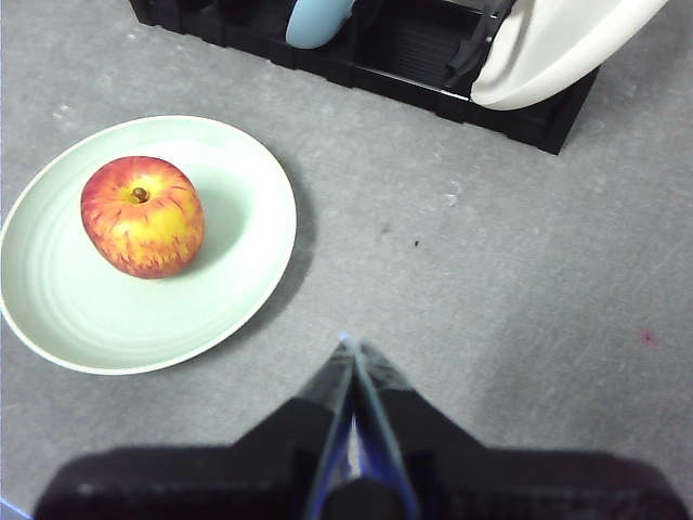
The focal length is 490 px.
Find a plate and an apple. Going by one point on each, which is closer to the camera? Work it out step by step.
Plate: pixel (92, 319), depth ≈ 32.2 cm
Apple: pixel (143, 219), depth ≈ 28.3 cm
Depths: 28.3 < 32.2
Answer: apple
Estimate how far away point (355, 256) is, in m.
0.35
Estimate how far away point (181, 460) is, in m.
0.06
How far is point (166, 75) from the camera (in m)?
0.43
